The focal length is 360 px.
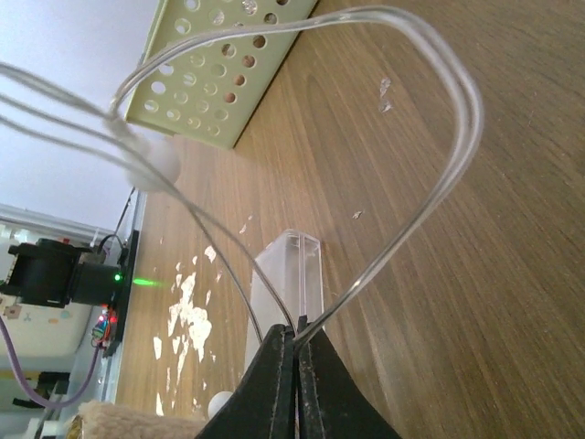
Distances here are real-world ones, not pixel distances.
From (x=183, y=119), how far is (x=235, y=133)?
4.1 centimetres

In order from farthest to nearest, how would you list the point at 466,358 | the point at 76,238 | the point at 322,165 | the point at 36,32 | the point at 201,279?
1. the point at 76,238
2. the point at 36,32
3. the point at 201,279
4. the point at 322,165
5. the point at 466,358

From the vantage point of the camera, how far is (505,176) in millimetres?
96

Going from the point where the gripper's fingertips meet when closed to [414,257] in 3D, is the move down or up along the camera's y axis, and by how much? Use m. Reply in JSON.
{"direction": "up", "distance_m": 0.021}

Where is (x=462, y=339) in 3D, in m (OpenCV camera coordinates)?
(0.044, 0.031, 0.093)

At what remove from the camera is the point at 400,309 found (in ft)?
0.37

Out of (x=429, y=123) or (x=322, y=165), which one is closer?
(x=429, y=123)

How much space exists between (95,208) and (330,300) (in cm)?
84.8

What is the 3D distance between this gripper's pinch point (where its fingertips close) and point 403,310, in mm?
38

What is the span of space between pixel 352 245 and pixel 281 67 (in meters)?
0.17

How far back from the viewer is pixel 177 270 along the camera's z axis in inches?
13.19

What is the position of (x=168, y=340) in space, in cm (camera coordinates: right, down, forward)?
(-10.6, 10.1, 30.0)

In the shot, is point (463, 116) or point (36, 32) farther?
point (36, 32)

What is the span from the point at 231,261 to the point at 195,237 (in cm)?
9.8

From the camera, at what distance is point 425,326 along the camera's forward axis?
0.10 m

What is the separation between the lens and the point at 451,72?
0.12 metres

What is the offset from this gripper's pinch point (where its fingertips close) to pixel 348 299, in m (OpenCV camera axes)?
(0.019, -0.005, 0.031)

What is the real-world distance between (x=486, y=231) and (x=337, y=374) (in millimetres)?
60

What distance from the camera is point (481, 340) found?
0.293ft

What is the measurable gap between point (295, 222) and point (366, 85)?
7.2 centimetres

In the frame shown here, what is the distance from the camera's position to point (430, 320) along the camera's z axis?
0.10 meters

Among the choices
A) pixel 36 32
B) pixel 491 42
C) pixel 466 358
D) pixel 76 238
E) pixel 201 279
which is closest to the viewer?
pixel 466 358

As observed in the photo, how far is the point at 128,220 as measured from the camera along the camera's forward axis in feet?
2.39

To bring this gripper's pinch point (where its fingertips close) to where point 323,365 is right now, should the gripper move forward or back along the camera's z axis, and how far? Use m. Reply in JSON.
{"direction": "back", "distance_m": 0.028}

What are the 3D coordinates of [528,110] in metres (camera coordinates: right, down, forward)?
(0.063, -0.030, 0.095)

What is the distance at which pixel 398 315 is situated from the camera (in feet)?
0.37

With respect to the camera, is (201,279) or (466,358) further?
(201,279)
